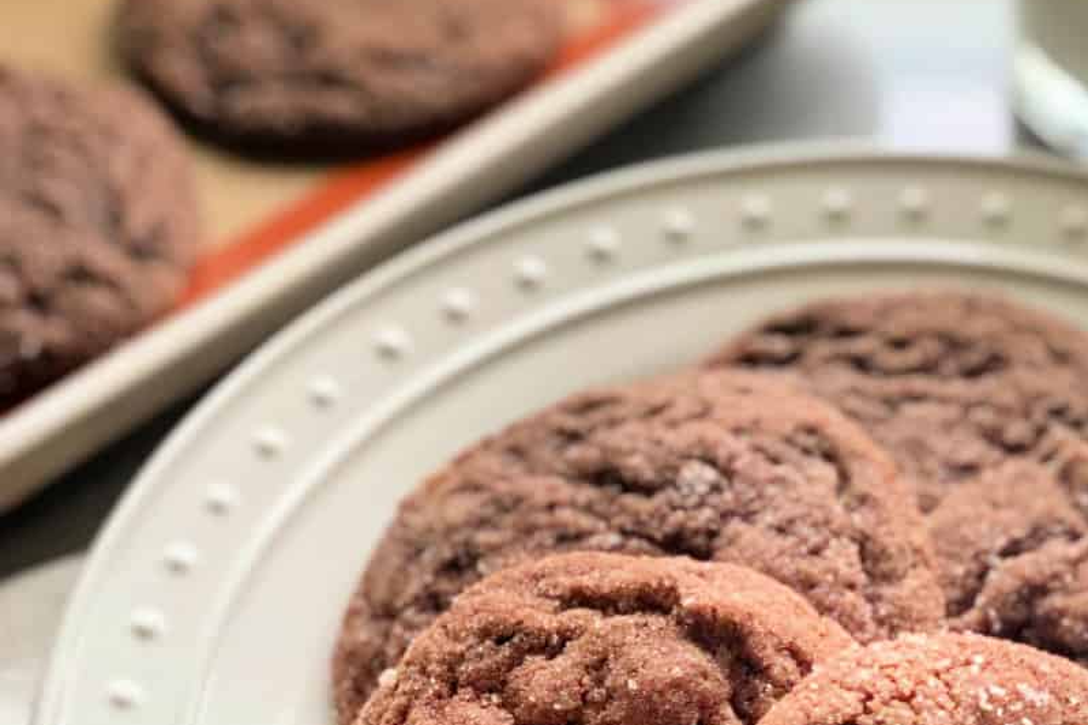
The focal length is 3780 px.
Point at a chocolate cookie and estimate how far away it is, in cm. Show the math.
Pixel: (653, 502)
Edge pixels: (378, 545), (905, 484)
Size in pixels = √((905 − 378)² + (545 − 484)²) = 531 px
True size ≈ 7.1 cm
Depth = focal length × true size ÷ size in pixels = 3780 × 7.1 ÷ 531 = 50.5 cm
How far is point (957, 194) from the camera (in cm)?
56.2
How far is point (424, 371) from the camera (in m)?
0.540
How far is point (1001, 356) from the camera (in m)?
0.537
